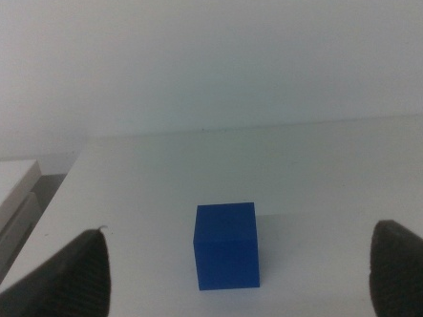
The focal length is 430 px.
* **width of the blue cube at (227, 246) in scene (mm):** 49
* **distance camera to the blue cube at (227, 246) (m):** 0.337
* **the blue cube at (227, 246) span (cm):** 7.0
